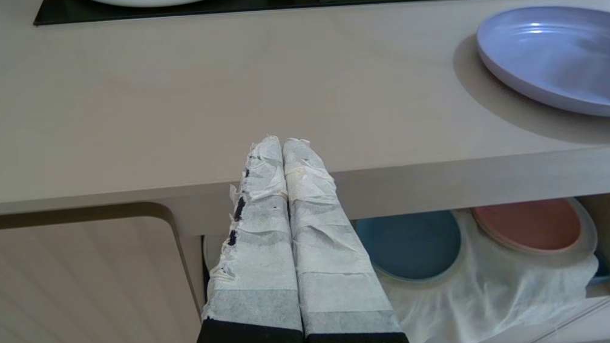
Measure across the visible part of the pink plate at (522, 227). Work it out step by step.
Actual size ≈ 19.3 cm
Opposite edges: (485, 231), (579, 222)
Apparent size = √((579 − 485)² + (231 − 222)²) = 94 px
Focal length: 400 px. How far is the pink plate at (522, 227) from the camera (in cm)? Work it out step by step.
Depth = focal length × actual size ÷ apparent size = 400 × 19.3 ÷ 94 = 82.1 cm
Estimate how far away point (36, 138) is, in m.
0.378
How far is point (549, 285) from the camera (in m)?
0.749
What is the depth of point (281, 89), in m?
0.419
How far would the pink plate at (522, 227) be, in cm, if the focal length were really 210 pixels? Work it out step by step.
Depth = focal length × actual size ÷ apparent size = 210 × 19.3 ÷ 94 = 43.1 cm
